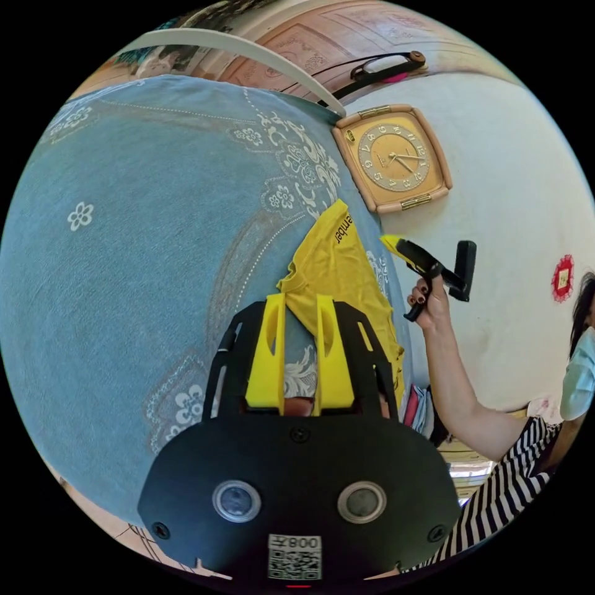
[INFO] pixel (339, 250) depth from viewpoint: 31.5 centimeters.
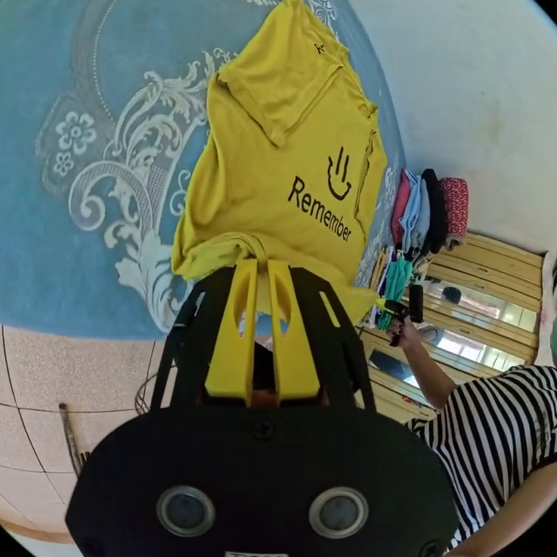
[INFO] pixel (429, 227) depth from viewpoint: 90.1 centimeters.
